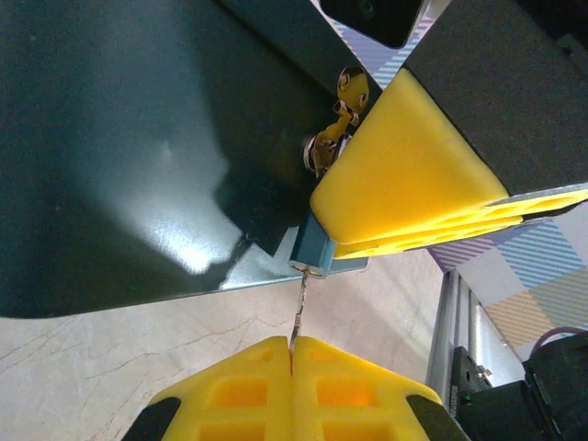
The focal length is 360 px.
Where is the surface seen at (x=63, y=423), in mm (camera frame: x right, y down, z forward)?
(-84, 76, 134)

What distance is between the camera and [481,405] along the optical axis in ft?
1.11

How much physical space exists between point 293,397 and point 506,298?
0.67 m

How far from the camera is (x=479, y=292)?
627mm

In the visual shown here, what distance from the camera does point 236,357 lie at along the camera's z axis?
0.260ft

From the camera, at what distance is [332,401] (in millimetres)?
73

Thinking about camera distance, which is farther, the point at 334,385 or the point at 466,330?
the point at 466,330

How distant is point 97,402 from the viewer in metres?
0.14

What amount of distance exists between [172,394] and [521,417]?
1.170 feet

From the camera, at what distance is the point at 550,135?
0.210 feet

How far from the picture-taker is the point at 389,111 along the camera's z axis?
72 mm

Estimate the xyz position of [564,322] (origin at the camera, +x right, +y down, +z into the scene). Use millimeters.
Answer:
(447, 164, 579)

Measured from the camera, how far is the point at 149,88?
0.08 meters

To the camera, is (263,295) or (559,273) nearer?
(263,295)

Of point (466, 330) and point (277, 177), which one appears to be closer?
point (277, 177)

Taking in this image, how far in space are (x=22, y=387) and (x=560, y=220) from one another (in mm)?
660

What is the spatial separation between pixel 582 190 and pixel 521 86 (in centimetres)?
2.2
